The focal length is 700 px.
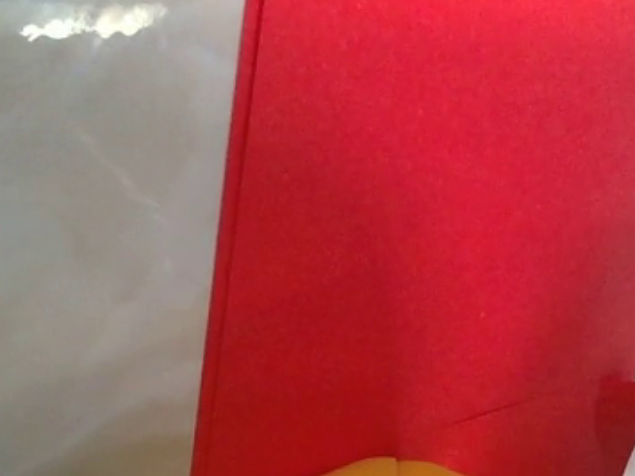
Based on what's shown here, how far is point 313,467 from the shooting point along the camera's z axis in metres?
0.085

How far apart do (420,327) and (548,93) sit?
0.118ft

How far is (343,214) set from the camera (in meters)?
0.076

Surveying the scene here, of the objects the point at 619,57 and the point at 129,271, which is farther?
the point at 619,57

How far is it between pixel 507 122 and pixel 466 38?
0.046ft

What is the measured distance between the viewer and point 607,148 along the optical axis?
4.16 inches

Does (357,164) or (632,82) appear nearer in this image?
(357,164)

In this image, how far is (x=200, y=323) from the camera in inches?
2.73

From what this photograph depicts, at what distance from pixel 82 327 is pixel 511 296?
0.203ft

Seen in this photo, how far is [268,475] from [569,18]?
0.227 feet

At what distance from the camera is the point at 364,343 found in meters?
0.084

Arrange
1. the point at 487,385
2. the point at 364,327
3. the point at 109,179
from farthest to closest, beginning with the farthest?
the point at 487,385, the point at 364,327, the point at 109,179

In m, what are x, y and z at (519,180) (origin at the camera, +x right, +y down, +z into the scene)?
(0.028, -0.008, 0.094)

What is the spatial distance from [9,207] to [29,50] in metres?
0.012

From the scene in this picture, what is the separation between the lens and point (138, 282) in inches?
2.53

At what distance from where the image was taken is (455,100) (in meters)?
0.082

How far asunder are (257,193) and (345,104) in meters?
0.013

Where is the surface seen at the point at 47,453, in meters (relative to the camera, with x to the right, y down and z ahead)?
(-0.023, 0.019, 0.064)

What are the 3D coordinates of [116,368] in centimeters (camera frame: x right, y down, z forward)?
(-1.8, 1.2, 6.5)

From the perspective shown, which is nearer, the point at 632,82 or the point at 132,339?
the point at 132,339

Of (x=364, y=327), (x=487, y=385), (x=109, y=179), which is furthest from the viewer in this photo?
(x=487, y=385)

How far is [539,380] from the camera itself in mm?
113

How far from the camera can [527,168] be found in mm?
95
